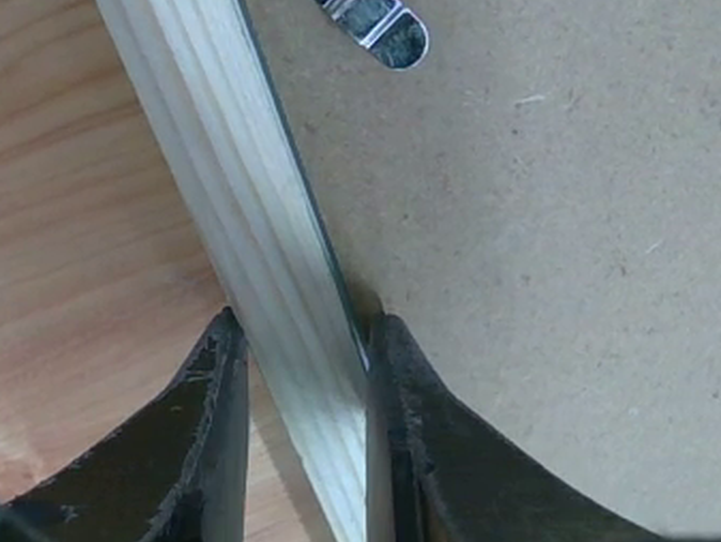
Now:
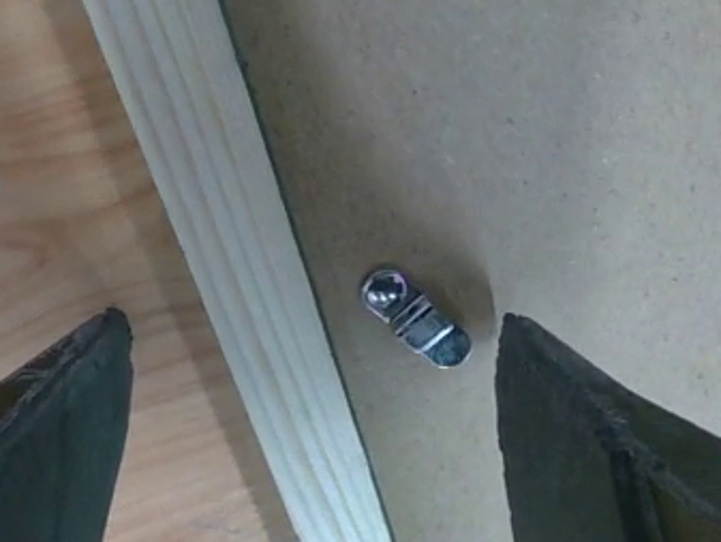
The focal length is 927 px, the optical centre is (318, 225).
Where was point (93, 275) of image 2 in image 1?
out of view
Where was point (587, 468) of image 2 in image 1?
on the gripper
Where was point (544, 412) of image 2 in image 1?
on the gripper
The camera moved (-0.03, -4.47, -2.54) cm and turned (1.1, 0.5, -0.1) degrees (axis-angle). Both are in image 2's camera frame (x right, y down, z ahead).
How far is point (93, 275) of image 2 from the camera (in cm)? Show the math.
Match in image 1: out of view, so can't triangulate
Depth by eye ~ 14.7 cm
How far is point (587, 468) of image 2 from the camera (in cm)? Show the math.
Match in image 1: it moves with the camera, so can't triangulate
Depth by eye ~ 10.1 cm
